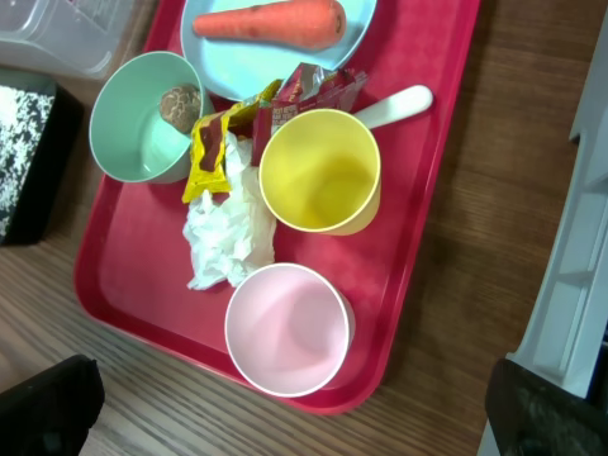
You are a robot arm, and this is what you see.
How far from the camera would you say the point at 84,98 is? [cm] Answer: Depth: 43.8 cm.
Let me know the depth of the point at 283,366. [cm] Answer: Estimated at 27.2 cm.
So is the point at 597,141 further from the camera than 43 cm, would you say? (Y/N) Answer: N.
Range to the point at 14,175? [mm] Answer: Roughly 402 mm.
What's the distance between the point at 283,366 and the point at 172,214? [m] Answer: I get 0.182 m.
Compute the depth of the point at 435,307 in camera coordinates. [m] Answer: Depth: 0.297 m.
